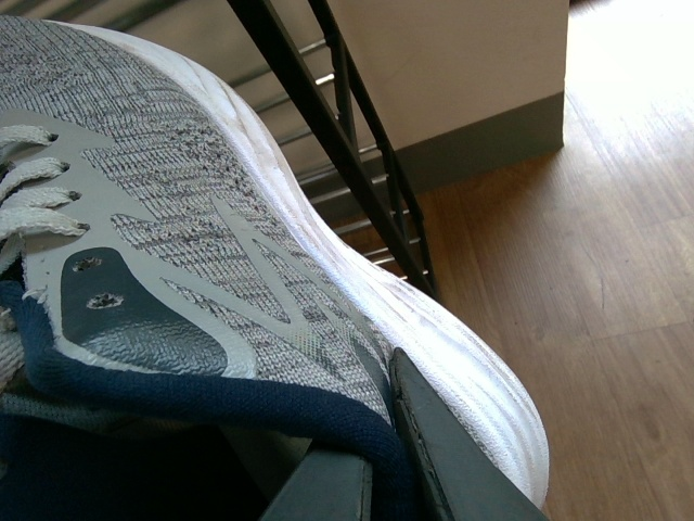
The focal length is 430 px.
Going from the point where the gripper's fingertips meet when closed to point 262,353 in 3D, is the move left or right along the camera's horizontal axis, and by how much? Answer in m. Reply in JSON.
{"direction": "left", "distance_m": 0.022}

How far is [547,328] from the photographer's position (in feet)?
1.783

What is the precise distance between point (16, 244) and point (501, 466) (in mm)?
119

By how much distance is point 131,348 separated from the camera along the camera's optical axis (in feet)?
0.215

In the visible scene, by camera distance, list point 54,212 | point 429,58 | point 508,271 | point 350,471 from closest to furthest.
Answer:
point 350,471, point 54,212, point 429,58, point 508,271

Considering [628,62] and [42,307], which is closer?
[42,307]

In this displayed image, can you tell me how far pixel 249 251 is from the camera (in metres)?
0.098

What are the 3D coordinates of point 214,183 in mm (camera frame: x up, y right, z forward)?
(23, -37, 121)

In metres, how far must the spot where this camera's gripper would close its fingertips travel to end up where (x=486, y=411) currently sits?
0.034

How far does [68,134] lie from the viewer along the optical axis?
121mm

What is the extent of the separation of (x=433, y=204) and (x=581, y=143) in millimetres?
231

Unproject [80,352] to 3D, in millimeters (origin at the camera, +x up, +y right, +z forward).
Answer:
(-13, -40, 65)

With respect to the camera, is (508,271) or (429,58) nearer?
(429,58)

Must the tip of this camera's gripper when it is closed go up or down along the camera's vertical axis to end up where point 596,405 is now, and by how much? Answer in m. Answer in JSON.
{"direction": "down", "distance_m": 0.138}

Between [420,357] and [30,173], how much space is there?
107 mm

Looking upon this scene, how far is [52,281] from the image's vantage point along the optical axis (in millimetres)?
78

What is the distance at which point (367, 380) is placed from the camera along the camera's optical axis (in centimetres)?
7.9

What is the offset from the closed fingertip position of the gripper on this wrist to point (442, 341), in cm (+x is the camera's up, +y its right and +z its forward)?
(0.0, 2.0, 2.7)

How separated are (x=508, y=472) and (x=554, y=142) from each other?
1.811 ft

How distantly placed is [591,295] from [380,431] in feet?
1.845

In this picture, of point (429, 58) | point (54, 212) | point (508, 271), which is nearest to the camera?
point (54, 212)

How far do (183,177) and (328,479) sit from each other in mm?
88

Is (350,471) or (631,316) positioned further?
(631,316)

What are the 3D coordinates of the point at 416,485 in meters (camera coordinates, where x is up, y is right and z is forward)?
(-0.036, 0.011, 0.070)

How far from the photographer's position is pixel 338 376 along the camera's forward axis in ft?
0.247

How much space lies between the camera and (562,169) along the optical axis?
0.625m

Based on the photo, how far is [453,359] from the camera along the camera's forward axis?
122 mm
